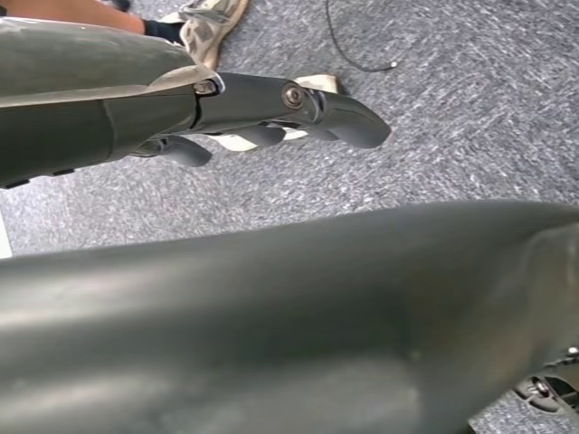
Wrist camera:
grey carpet position in the image:
(463, 118)
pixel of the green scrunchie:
Not visible
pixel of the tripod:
Not found
